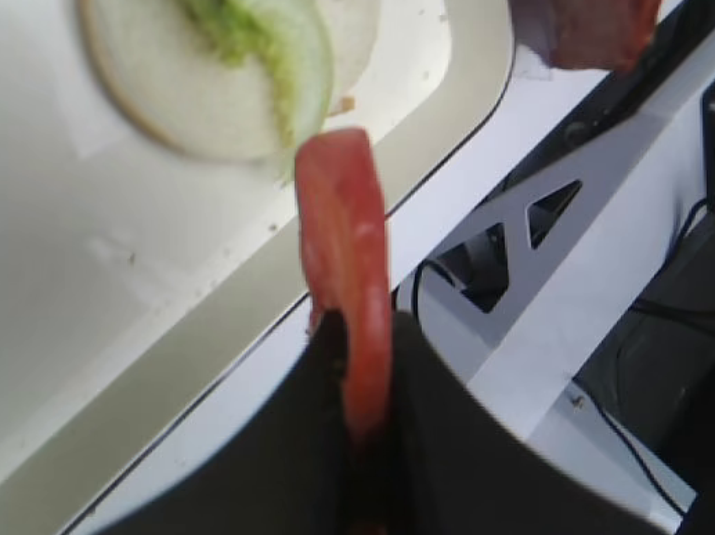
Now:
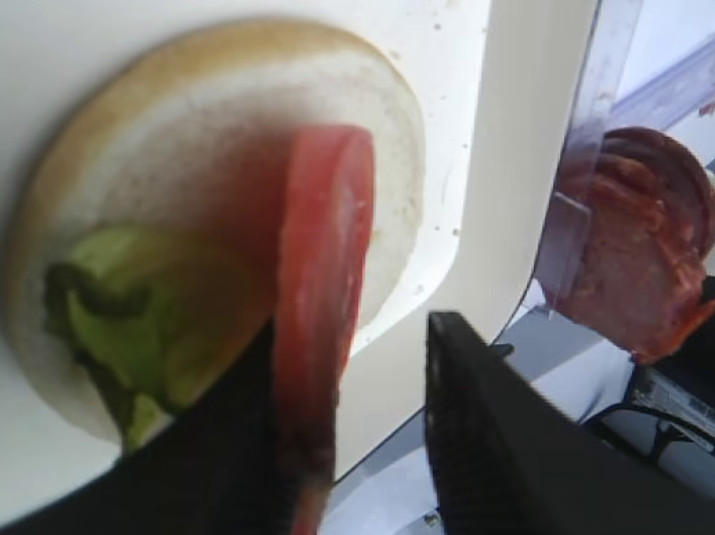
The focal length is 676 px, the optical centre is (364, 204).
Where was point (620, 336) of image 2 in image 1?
[603, 58]
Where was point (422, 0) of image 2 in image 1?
out of view
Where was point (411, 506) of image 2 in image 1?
[548, 379]
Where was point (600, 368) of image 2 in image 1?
[668, 173]
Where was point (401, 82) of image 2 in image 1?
out of view
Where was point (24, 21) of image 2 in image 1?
out of view
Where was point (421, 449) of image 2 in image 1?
[531, 308]
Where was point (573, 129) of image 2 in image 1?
out of view
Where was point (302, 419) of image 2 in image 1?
on the gripper
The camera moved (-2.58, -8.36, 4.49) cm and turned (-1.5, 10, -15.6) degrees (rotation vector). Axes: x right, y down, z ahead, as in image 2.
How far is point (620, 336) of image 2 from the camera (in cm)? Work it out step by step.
Match in image 1: (603, 58)
Lens distortion: small
Corrected for the turn = (603, 58) rotated by (1.5, -10, 15.6) degrees = (510, 98)
Parallax in y = 98 - 336 = -238 px
Pixels from centre = 98 - 204 = -106 px
Depth = (focal length · move down - pixels from centre · move ahead) / parallax = (676 · (-8.36) - (-106) · 4.49) / (-238) = (-5651.36 - (-475.94)) / (-238) = -5175.42 / (-238) = 21.7 cm
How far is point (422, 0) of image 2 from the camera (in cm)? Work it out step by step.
Match in image 1: out of view, so can't triangulate
Depth ≈ 15.1 cm
